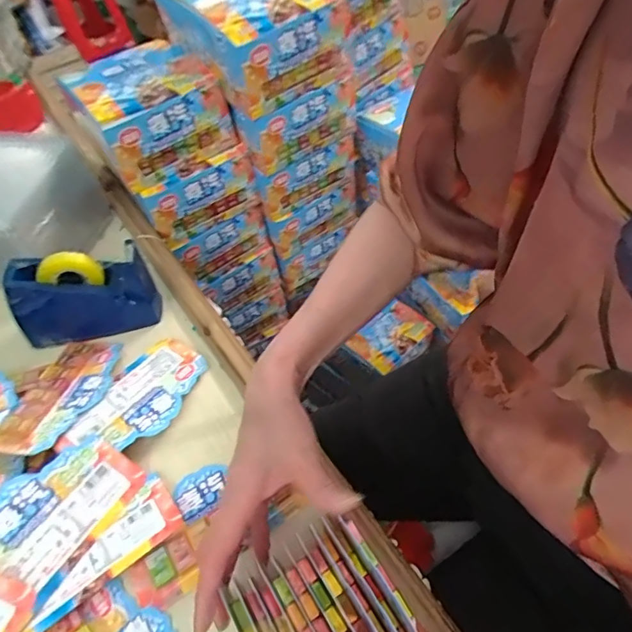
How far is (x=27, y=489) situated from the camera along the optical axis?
364 millimetres

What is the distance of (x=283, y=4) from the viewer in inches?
20.25

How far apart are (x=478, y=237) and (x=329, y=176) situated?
39.1 cm

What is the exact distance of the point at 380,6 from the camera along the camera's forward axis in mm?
657

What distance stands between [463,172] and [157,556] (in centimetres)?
35.1

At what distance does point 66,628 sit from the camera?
333mm

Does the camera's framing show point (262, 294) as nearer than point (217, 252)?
No

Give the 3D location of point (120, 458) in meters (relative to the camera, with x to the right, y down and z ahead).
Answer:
(-0.166, 0.122, 0.403)

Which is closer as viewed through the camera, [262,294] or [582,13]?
[582,13]

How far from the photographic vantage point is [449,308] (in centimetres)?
80.8

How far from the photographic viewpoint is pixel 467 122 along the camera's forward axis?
0.27 metres

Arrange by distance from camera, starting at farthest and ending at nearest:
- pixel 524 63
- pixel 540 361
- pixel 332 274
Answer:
pixel 332 274 → pixel 540 361 → pixel 524 63

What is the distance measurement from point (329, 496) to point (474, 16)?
27.3 cm

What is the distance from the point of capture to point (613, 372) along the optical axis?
0.22 m

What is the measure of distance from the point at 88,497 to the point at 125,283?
0.21 metres

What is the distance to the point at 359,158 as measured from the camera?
0.79 metres

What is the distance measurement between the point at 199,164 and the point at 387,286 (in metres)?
0.34

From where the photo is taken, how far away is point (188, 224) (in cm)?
63.7

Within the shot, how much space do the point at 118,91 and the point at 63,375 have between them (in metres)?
0.34

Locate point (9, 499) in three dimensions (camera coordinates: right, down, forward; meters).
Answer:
(-0.231, 0.139, 0.357)

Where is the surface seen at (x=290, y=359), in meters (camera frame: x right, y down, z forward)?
(-0.018, 0.031, 0.342)

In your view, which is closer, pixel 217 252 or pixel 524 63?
pixel 524 63

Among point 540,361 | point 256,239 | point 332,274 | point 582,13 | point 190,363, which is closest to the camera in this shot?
point 582,13
